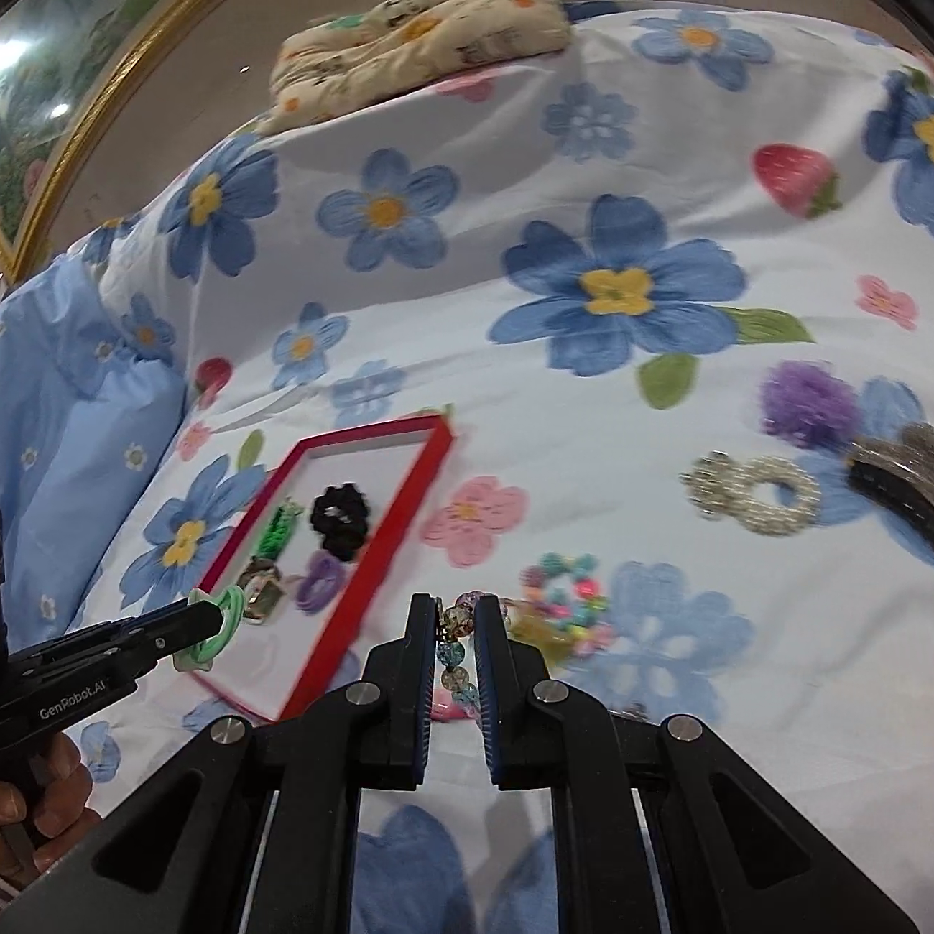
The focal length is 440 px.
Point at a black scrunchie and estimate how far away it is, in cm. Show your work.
Location: (338, 514)
Edges: (320, 534), (369, 509)
Span in pixels = √((369 - 320)² + (534 - 509)²) = 55 px
Physical span ≈ 4.6 cm
Depth = focal length · physical span / span in pixels = 440 · 4.6 / 55 = 36.8 cm
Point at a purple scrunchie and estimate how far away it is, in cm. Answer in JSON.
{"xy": [322, 582], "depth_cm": 33.1}
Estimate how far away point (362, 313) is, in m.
0.551
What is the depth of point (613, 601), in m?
0.228
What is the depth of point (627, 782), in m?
0.051
